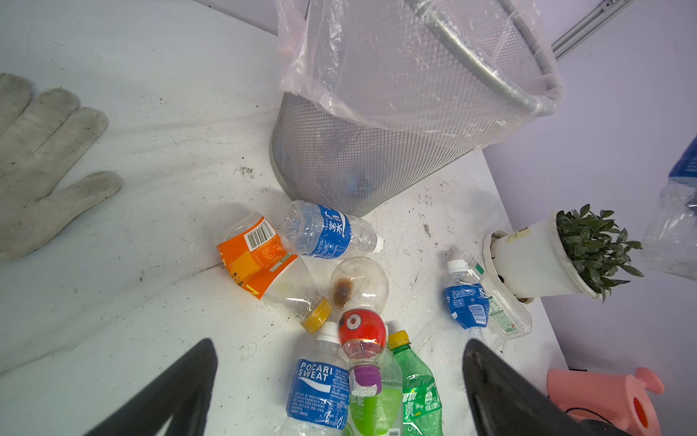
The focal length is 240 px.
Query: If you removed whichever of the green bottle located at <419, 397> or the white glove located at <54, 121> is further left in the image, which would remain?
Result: The green bottle.
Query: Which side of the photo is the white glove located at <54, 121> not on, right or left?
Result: Right.
